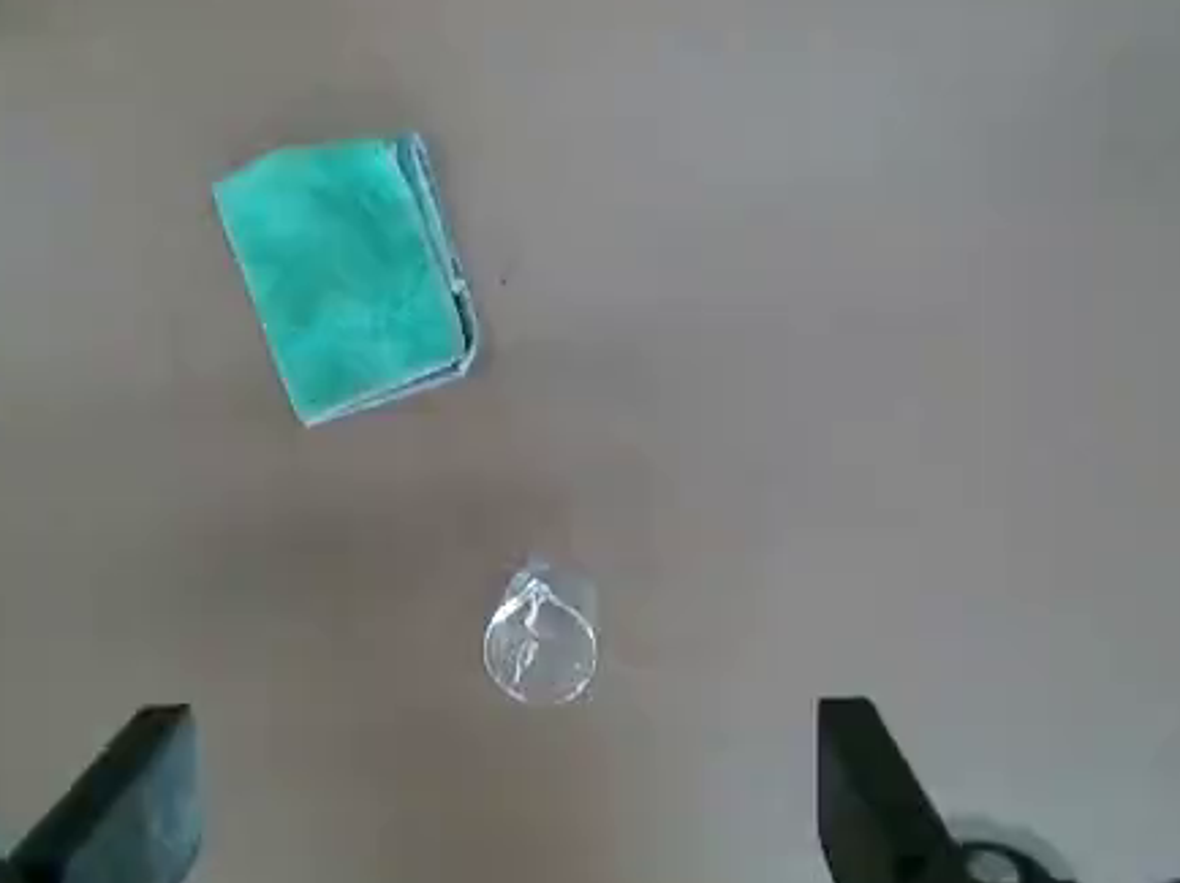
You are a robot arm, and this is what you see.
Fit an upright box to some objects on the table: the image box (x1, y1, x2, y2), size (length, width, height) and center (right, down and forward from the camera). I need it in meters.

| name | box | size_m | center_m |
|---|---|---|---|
| teal folded cloth | [212, 133, 479, 424] | [0.147, 0.116, 0.026] | [-0.132, -0.093, 0.581] |

